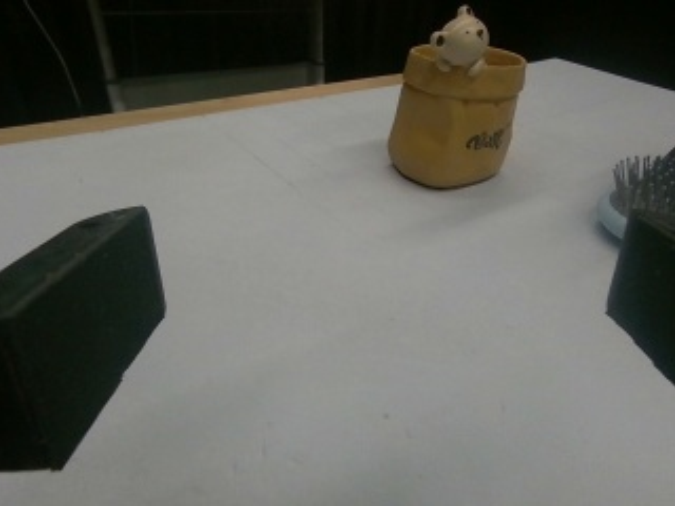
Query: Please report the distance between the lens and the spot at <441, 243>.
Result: Close to 24.9 cm.
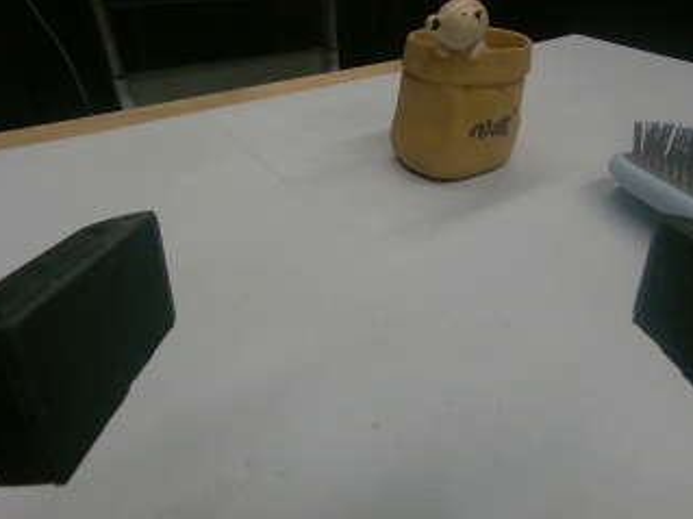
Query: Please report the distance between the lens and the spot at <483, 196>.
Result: Close to 28.0 cm.
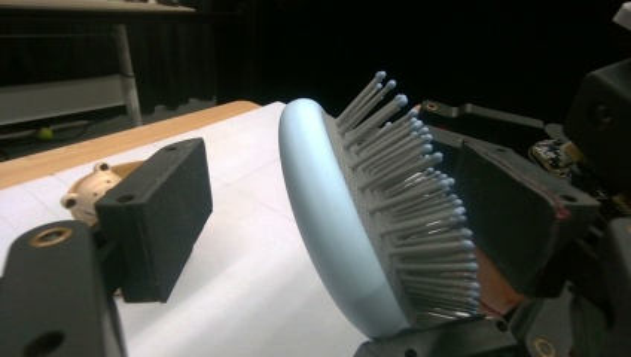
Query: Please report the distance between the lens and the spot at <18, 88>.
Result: Close to 132.1 cm.
